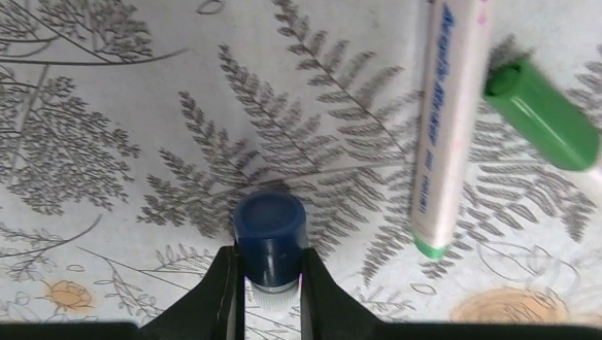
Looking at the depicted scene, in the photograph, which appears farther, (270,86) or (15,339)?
(270,86)

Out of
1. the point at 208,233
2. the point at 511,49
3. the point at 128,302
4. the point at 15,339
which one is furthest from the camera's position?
the point at 128,302

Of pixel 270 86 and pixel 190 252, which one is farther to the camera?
pixel 190 252

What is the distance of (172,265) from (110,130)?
59 mm

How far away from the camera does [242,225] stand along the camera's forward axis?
12.3 cm

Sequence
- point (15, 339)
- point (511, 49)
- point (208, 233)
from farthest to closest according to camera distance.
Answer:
point (208, 233), point (511, 49), point (15, 339)

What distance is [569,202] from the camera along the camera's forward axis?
0.130 meters

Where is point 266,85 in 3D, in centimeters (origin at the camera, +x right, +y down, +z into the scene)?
(-0.9, -2.2, 11.6)

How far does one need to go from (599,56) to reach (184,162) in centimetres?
11.0

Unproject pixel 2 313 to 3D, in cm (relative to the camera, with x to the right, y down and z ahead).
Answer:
(-13.8, 6.6, 19.3)

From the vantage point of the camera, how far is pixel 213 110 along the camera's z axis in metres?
0.122

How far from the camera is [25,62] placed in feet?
0.386

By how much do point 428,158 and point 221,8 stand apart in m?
0.063

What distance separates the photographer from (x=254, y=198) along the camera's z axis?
13.1 cm

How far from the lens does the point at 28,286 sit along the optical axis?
0.587ft

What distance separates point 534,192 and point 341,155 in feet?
0.184

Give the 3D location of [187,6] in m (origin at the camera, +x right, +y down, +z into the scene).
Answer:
(-0.027, -0.039, 0.106)

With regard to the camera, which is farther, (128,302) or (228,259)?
(128,302)

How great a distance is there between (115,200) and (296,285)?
0.219 ft

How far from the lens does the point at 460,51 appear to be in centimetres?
9.7

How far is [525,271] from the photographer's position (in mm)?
148

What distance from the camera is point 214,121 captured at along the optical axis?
0.124 metres

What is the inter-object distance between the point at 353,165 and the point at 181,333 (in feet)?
0.236
